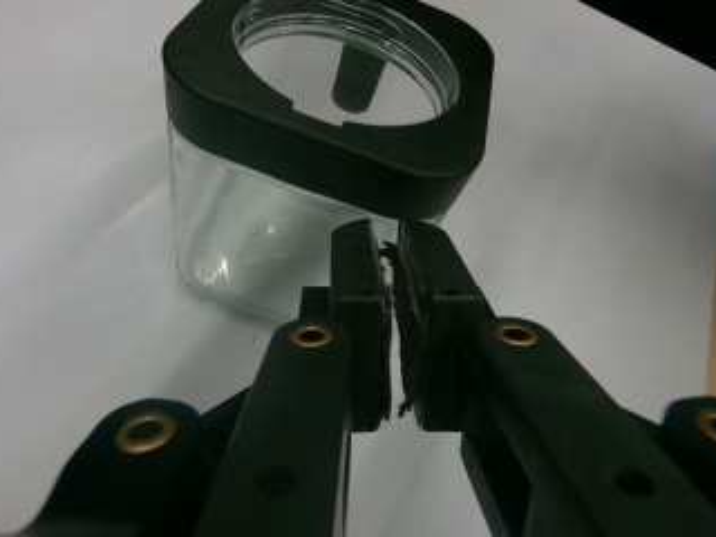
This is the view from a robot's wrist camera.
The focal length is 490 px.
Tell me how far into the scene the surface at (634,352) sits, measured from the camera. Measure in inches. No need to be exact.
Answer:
8in, roughly.
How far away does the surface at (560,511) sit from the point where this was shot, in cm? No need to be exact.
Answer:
Roughly 5cm.
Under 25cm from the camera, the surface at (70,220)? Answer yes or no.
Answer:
Yes.
